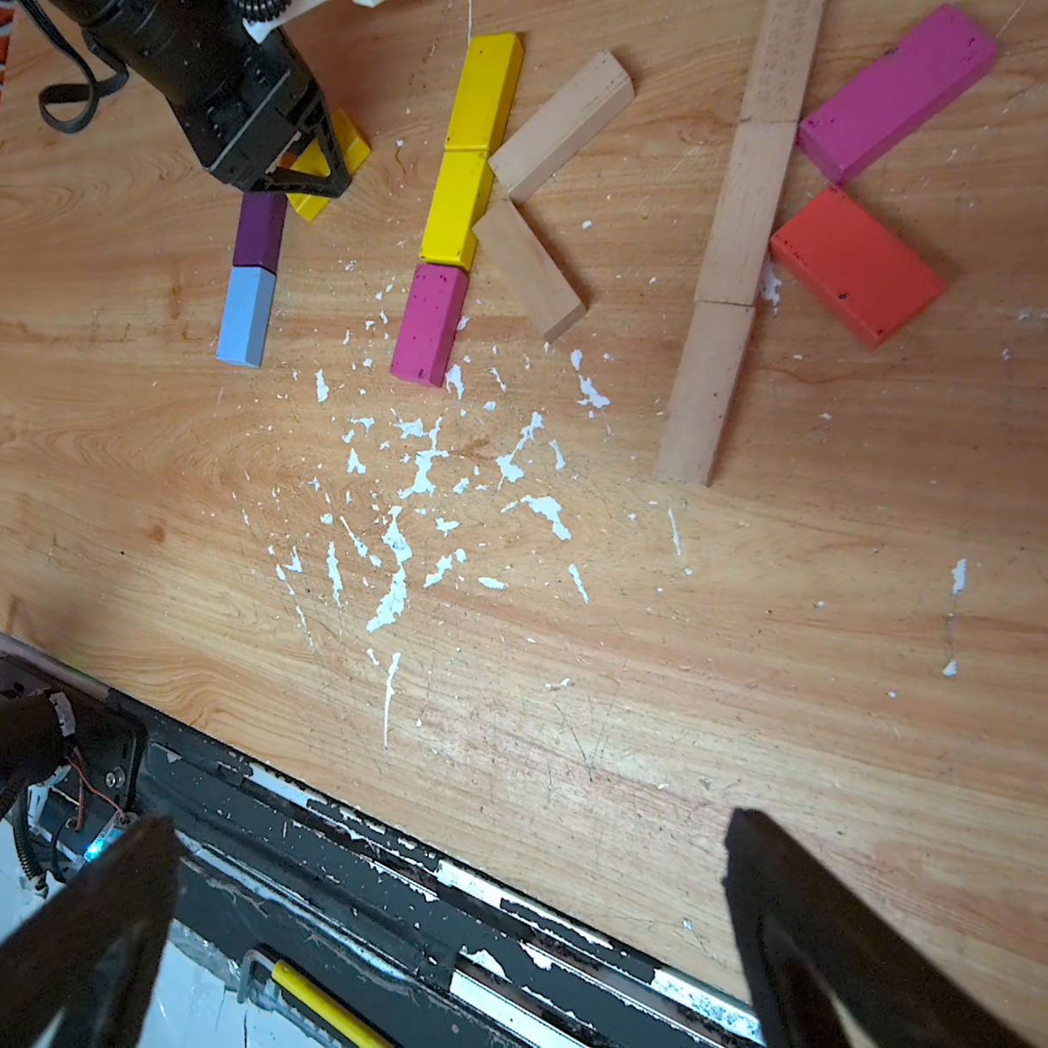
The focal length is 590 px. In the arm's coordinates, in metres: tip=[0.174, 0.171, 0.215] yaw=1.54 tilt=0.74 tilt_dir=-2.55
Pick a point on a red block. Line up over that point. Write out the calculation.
Red block: at (846, 256)
Where the gripper would land: (661, 677)
Offset right in the picture ≈ 0.080 m
Offset up in the picture ≈ 0.166 m
Picture right, in the arm's axes = (cos(yaw), sin(yaw)) = (cos(1.54), sin(1.54)) = (0.031, 1.000)
Picture up, in the arm's axes = (-sin(yaw), cos(yaw)) = (-1.000, 0.031)
Move = offset right · picture right + offset up · picture up = 0.080 · (0.031, 1.000) + 0.166 · (-1.000, 0.031) = (-0.164, 0.085) m
Target = tip + move = (0.174, 0.171) + (-0.164, 0.085) = (0.010, 0.256) m
Distance to move = √((-0.164)² + 0.085²) = 0.185 m
Lined up before moving (within 0.02 m)? 0.185 ≥ 0.02, so no
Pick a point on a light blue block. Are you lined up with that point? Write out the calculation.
Light blue block: at (252, 286)
Where the gripper would land: (661, 677)
Offset right in the picture ≈ -0.255 m
Offset up in the picture ≈ 0.224 m
Picture right, in the arm's axes = (cos(yaw), sin(yaw)) = (cos(1.54), sin(1.54)) = (0.031, 1.000)
Picture up, in the arm's axes = (-sin(yaw), cos(yaw)) = (-1.000, 0.031)
Move = offset right · picture right + offset up · picture up = -0.255 · (0.031, 1.000) + 0.224 · (-1.000, 0.031) = (-0.232, -0.248) m
Target = tip + move = (0.174, 0.171) + (-0.232, -0.248) = (-0.058, -0.077) m
Distance to move = √((-0.232)² + (-0.248)²) = 0.340 m
Lined up (within 0.02 m)? 0.340 ≥ 0.02, so no
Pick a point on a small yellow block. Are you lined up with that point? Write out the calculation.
Small yellow block: at (497, 52)
Where the gripper would land: (661, 677)
Offset right in the picture ≈ -0.076 m
Offset up in the picture ≈ 0.312 m
Picture right, in the arm's axes = (cos(yaw), sin(yaw)) = (cos(1.54), sin(1.54)) = (0.031, 1.000)
Picture up, in the arm's axes = (-sin(yaw), cos(yaw)) = (-1.000, 0.031)
Move = offset right · picture right + offset up · picture up = -0.076 · (0.031, 1.000) + 0.312 · (-1.000, 0.031) = (-0.314, -0.066) m
Target = tip + move = (0.174, 0.171) + (-0.314, -0.066) = (-0.140, 0.105) m
Distance to move = √((-0.314)² + (-0.066)²) = 0.321 m
Lined up (within 0.02 m)? 0.321 ≥ 0.02, so no
